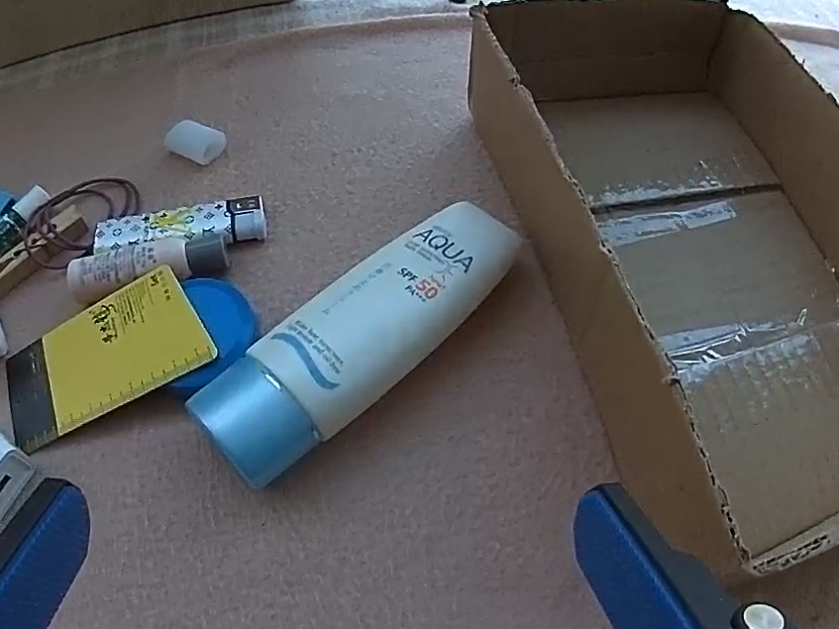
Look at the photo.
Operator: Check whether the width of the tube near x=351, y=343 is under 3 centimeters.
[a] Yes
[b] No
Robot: [b] No
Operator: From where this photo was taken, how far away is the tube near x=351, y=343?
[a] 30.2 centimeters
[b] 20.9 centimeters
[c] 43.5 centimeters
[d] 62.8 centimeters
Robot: [b] 20.9 centimeters
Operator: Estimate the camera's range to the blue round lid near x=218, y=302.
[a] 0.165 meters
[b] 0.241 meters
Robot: [b] 0.241 meters
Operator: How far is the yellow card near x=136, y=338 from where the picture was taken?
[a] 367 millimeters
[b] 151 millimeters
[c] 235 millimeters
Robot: [c] 235 millimeters
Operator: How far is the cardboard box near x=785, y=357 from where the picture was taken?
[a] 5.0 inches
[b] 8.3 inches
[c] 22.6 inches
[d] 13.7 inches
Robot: [b] 8.3 inches
